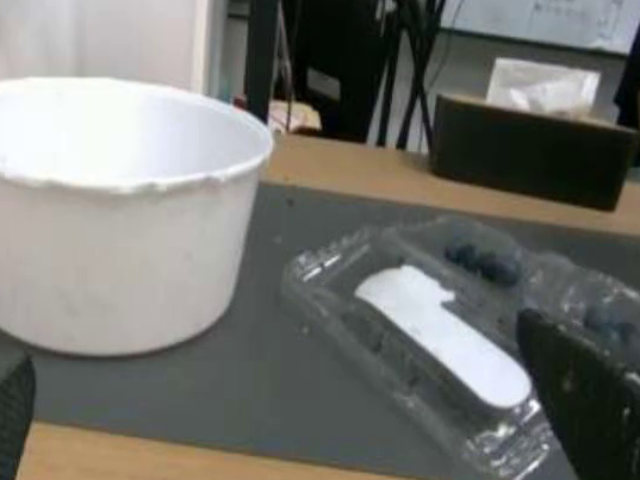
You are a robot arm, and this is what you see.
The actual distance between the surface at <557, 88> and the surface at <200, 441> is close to 66.9 centimeters.
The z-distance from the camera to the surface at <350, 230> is 58.1 centimeters.
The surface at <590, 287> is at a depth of 46.3 centimeters.
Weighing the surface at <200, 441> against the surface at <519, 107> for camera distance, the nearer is the surface at <200, 441>.
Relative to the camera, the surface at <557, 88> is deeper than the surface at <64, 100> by 35.8 centimeters.
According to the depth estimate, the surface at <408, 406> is 34.1 centimeters from the camera.
